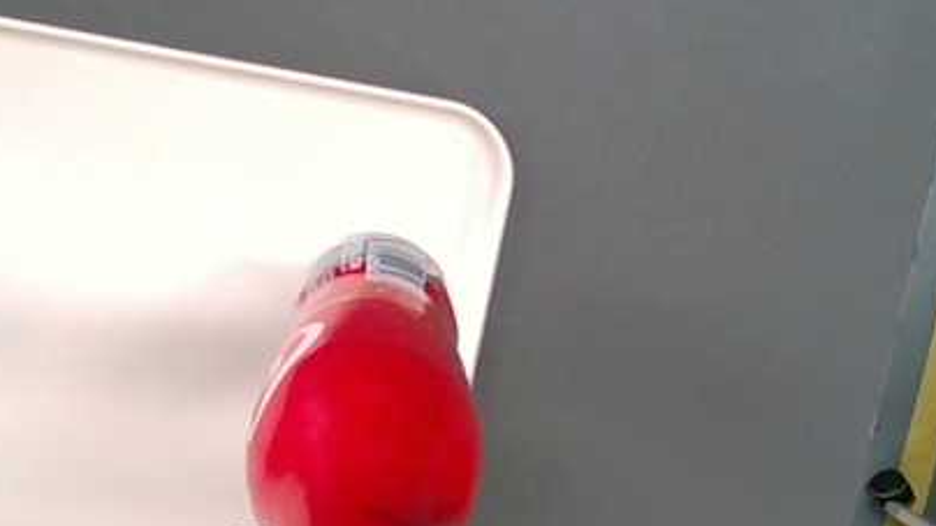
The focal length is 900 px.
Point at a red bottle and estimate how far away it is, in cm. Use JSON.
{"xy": [362, 448], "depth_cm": 16.0}
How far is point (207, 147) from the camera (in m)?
0.406
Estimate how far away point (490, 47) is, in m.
0.410
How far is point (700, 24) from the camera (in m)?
0.416
